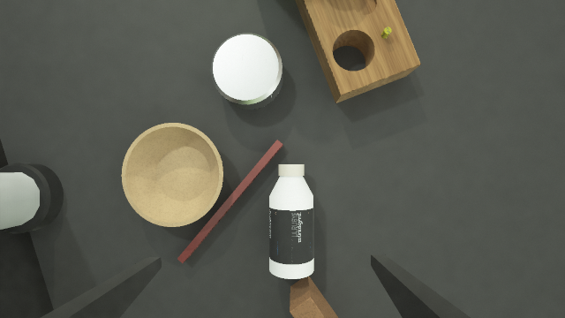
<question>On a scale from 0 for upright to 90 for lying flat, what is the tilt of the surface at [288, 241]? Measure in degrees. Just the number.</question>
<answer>83</answer>
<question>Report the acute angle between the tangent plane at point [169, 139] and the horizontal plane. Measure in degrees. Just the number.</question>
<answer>48</answer>
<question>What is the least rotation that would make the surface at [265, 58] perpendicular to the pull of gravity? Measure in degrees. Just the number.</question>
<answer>0</answer>
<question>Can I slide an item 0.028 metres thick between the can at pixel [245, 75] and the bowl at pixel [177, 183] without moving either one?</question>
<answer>yep</answer>
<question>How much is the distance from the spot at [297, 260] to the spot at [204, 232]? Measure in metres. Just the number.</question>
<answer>0.122</answer>
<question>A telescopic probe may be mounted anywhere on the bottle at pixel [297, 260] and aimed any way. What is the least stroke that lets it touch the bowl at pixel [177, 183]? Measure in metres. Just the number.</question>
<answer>0.056</answer>
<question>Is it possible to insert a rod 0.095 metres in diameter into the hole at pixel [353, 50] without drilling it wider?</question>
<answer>nope</answer>
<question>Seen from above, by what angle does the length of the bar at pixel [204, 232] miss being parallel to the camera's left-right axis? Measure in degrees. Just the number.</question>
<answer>50</answer>
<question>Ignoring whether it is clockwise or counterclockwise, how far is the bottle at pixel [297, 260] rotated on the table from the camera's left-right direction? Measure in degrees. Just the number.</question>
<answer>90</answer>
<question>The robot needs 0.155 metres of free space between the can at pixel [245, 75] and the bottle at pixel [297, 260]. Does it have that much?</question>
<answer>nope</answer>
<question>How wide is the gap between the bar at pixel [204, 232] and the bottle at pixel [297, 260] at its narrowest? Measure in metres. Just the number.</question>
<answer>0.015</answer>
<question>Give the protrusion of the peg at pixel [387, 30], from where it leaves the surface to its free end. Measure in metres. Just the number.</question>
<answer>0.010</answer>
